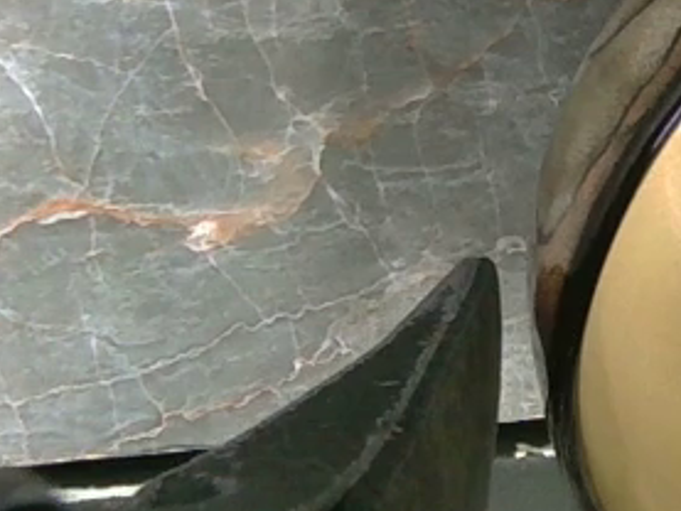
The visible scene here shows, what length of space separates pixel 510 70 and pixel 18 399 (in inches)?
4.33

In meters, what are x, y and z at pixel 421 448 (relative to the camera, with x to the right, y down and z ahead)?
(0.007, 0.016, 0.093)

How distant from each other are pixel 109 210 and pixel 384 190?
50mm

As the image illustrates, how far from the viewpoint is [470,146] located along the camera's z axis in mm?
214

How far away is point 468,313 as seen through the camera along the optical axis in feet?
0.403

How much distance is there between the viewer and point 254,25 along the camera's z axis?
204 mm

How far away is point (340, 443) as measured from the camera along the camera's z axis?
3.53 inches

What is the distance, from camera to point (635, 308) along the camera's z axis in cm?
16.9

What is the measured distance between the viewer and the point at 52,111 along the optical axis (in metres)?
0.205

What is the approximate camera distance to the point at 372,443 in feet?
0.292

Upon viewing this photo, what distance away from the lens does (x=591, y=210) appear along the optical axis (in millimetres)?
119

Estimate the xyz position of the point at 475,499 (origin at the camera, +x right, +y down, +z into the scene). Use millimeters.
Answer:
(17, 29, 131)

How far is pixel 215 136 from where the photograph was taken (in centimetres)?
20.9

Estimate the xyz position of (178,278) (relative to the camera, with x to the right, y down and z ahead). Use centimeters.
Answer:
(-2.9, 0.4, 21.5)

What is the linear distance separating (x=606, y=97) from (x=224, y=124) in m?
0.099
